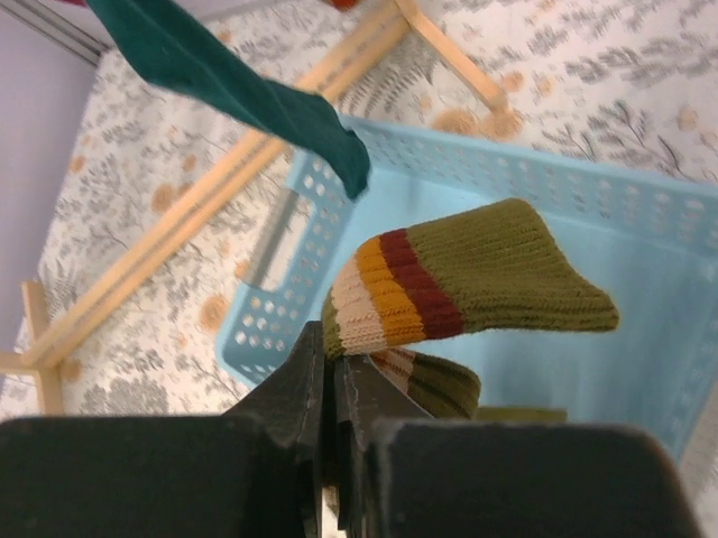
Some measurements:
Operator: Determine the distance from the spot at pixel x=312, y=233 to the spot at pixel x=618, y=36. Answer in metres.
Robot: It's about 0.275 metres.
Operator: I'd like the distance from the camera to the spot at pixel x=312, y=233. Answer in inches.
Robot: I'd say 16.5 inches.
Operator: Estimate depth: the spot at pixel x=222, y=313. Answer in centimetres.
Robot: That's 48.4 centimetres.
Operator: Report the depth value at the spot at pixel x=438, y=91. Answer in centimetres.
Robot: Its depth is about 42.6 centimetres.
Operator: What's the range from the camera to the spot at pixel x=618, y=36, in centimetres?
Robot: Looks like 36.3 centimetres.
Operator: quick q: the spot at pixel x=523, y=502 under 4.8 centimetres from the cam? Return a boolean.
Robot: True
